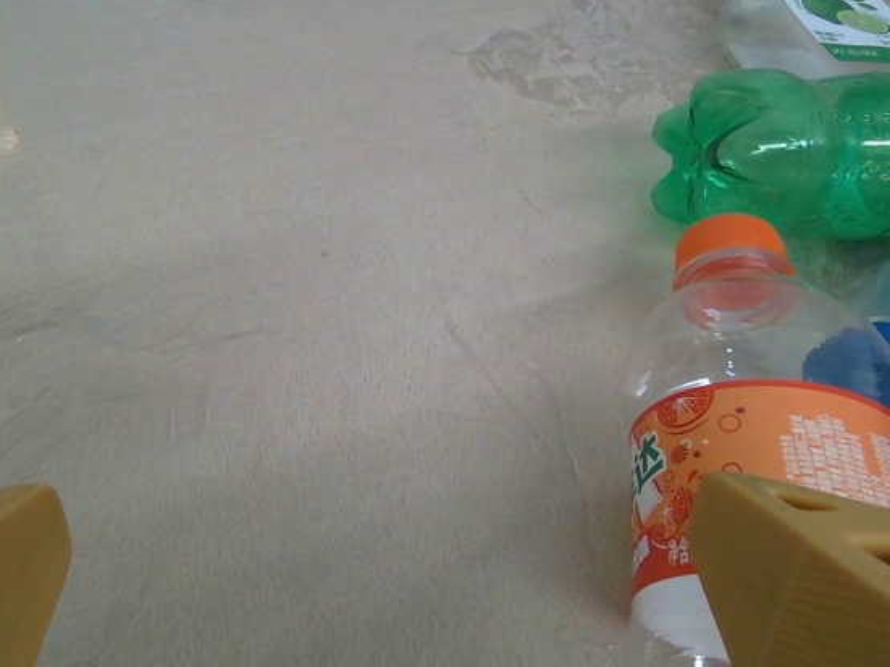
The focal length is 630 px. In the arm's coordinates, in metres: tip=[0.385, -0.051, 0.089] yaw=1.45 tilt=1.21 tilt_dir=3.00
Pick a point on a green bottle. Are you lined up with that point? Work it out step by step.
Green bottle: pixel (785, 152)
Spot straight below the gripper: (354, 635)
Gap right in the picture ≈ 0.137 m
Gap up in the picture ≈ 0.130 m
Picture right, in the arm's axes = (cos(yaw), sin(yaw)) = (cos(1.45), sin(1.45)) = (0.121, 0.993)
Picture up, in the arm's axes = (-sin(yaw), cos(yaw)) = (-0.993, 0.121)
Move = gap right × picture right + gap up × picture up = 0.137 × (0.121, 0.993) + 0.130 × (-0.993, 0.121) = (-0.113, 0.152) m
Target = tip + move = (0.385, -0.051) + (-0.113, 0.152) = (0.272, 0.101) m
Distance to move = √((-0.113)² + 0.152²) = 0.189 m
Lined up (within 0.02 m)? 0.189 ≥ 0.02, so no
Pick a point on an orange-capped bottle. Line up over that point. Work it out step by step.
Orange-capped bottle: pixel (737, 427)
Spot straight below the gripper: (354, 635)
Gap right in the picture ≈ 0.077 m
Gap up in the picture ≈ 0.027 m
Picture right, in the arm's axes = (cos(yaw), sin(yaw)) = (cos(1.45), sin(1.45)) = (0.121, 0.993)
Picture up, in the arm's axes = (-sin(yaw), cos(yaw)) = (-0.993, 0.121)
Move = gap right × picture right + gap up × picture up = 0.077 × (0.121, 0.993) + 0.027 × (-0.993, 0.121) = (-0.017, 0.080) m
Target = tip + move = (0.385, -0.051) + (-0.017, 0.080) = (0.368, 0.029) m
Distance to move = √((-0.017)² + 0.080²) = 0.082 m
Lined up before the move (within 0.02 m)? 0.082 ≥ 0.02, so no
